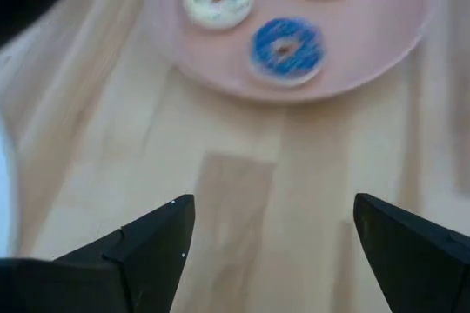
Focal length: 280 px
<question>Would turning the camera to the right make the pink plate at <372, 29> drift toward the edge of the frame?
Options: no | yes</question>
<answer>no</answer>
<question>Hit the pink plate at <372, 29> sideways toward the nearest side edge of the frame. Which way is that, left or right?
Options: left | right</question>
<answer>right</answer>
